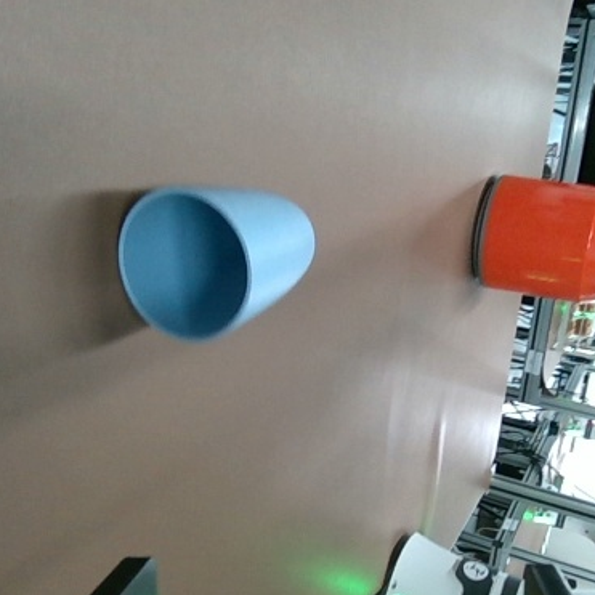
If the camera's far clipping plane were pulled steadily inward, which of the orange can near (544, 242) or the cup near (209, 255) would get clipped first? Answer: The orange can
Could a hand that only just wraps around the cup near (209, 255) manage to wrap around the orange can near (544, 242)? Answer: No
If someone assumed the cup near (209, 255) was exactly as large as the orange can near (544, 242), would they overestimate or underestimate the size of the cup near (209, 255)? Answer: Overestimate
To stretch a string straight from the camera to one object, which needs the shorter string, the orange can near (544, 242) or the cup near (209, 255)? Answer: The cup
If the orange can near (544, 242) stays put and the cup near (209, 255) is nudged sideways toward it, is the cup near (209, 255) nudged left or right? Answer: Right
